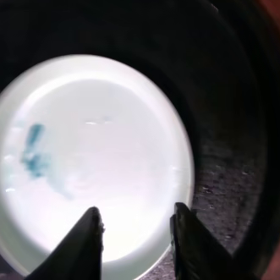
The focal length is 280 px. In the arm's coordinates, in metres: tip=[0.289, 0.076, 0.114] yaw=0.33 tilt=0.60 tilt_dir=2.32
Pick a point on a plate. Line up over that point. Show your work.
Plate: at (85, 146)
Spot straight below the gripper: (171, 190)
Error right in the image ≈ -0.071 m
Error up in the image ≈ 0.034 m
Image right, in the arm's axes = (cos(yaw), sin(yaw)) = (cos(0.33), sin(0.33)) = (0.946, 0.324)
Image up, in the arm's axes = (-sin(yaw), cos(yaw)) = (-0.324, 0.946)
Move = error right × image right + error up × image up = -0.071 × (0.946, 0.324) + 0.034 × (-0.324, 0.946) = (-0.078, 0.009) m
Target = tip + move = (0.289, 0.076) + (-0.078, 0.009) = (0.211, 0.085) m
Length of the move = √((-0.078)² + 0.009²) = 0.079 m
Lined up already (within 0.02 m)? 0.079 ≥ 0.02, so no
